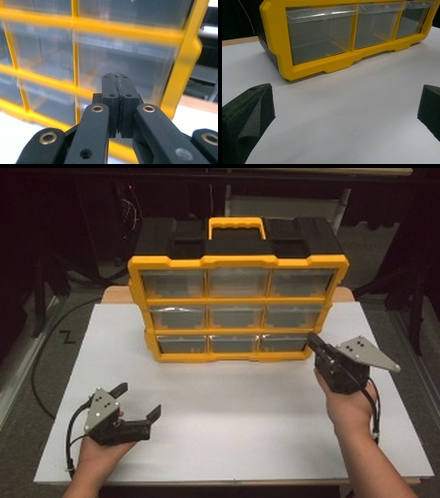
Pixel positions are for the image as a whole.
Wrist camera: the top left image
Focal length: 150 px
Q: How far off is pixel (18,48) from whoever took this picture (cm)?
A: About 22.8 centimeters.
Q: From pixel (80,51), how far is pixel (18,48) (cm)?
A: About 11.4 centimeters.
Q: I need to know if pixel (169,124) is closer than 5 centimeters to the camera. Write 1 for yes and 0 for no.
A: 0
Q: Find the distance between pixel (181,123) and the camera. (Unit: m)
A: About 0.344 meters.
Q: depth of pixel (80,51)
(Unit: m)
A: About 0.191 meters.
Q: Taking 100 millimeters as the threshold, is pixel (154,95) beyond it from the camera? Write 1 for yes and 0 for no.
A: 1
